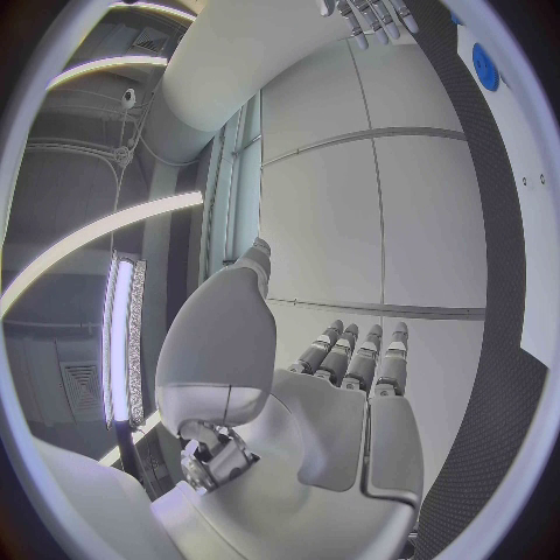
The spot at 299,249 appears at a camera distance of 98.6 centimeters.
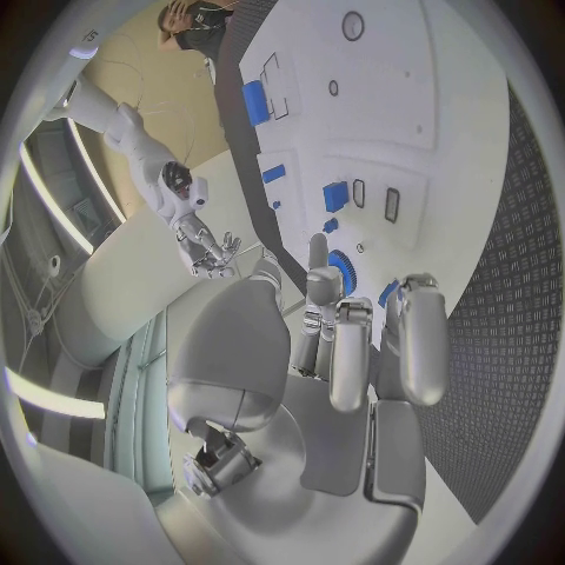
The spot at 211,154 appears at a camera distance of 117.7 centimeters.
